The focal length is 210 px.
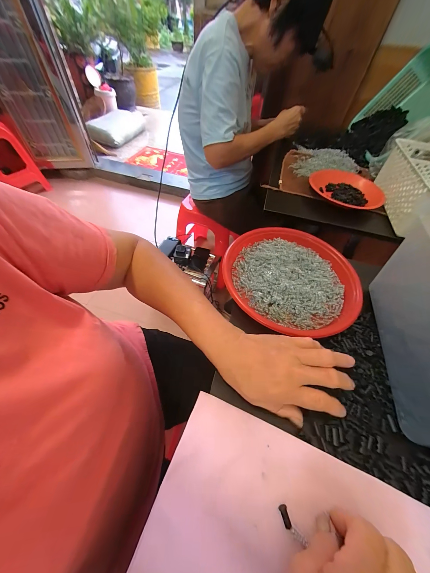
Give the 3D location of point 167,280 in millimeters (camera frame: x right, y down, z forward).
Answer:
(-72, -9, 312)

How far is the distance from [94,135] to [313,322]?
282.3 centimetres

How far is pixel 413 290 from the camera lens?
321 millimetres

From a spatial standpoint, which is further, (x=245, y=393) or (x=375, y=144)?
(x=375, y=144)

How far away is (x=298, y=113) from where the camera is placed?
690mm

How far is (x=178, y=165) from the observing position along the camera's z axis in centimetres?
220.7

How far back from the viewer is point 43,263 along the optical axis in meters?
0.200

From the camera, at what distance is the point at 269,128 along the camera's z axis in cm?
66.7

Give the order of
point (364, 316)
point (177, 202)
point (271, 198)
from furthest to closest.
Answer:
point (177, 202) → point (271, 198) → point (364, 316)

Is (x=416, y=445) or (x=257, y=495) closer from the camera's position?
(x=257, y=495)

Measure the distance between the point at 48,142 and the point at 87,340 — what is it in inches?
86.22

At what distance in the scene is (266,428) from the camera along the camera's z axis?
0.248 m

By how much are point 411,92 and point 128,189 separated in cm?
191.5

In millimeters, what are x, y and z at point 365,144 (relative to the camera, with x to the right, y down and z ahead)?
(569, -537, 777)

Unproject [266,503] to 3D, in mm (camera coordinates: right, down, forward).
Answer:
(52, 222, 210)

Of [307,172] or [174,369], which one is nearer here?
[174,369]

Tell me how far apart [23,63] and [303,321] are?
2133 millimetres

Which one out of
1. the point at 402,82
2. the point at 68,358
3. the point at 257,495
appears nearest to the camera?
the point at 68,358

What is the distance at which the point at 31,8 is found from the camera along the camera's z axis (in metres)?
1.131

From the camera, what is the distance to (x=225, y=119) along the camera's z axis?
58.7cm

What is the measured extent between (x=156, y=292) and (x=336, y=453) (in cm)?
30.5

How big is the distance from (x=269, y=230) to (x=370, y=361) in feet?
0.944

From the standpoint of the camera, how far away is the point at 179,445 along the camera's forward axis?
8.99 inches
